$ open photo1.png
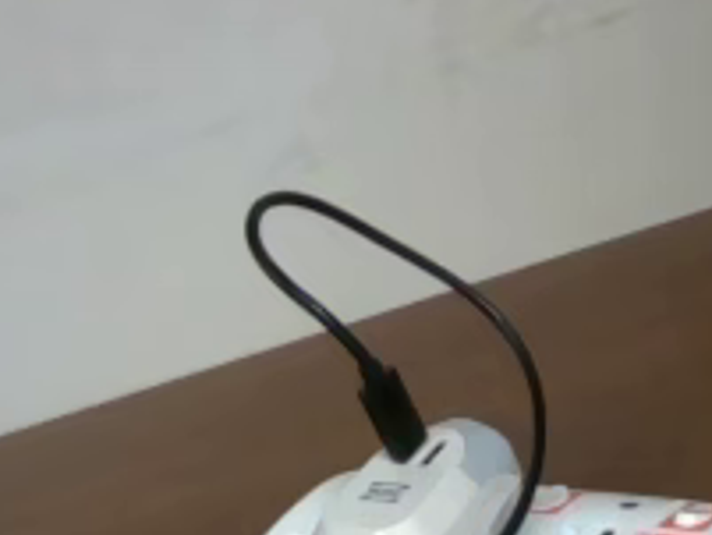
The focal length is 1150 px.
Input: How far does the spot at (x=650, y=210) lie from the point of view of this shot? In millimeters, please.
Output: 609 mm
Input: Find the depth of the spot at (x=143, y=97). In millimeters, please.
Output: 607 mm
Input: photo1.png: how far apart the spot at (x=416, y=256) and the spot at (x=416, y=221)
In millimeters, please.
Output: 21 mm
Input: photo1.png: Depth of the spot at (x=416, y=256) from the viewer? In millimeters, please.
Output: 610 mm
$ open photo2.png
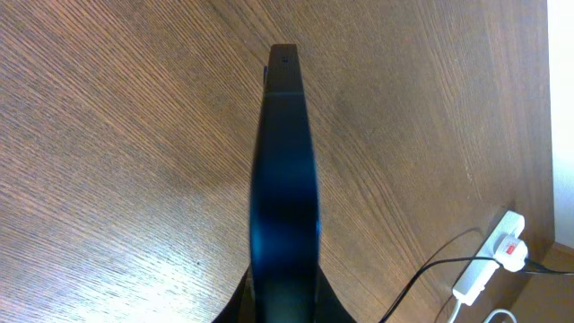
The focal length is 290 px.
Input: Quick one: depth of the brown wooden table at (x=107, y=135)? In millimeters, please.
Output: 186 mm
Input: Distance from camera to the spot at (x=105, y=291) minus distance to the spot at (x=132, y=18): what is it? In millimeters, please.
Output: 38 mm
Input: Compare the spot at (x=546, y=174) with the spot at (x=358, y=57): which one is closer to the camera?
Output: The spot at (x=358, y=57)
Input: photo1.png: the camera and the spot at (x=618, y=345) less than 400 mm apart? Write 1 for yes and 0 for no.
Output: 0
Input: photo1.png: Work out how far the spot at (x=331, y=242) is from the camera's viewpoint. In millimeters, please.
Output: 630 mm
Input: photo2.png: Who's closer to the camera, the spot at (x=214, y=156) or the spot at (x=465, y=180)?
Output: The spot at (x=214, y=156)
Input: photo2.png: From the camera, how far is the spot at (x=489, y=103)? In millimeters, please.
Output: 426 mm
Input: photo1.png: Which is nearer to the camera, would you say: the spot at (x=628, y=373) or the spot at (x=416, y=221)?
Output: The spot at (x=628, y=373)
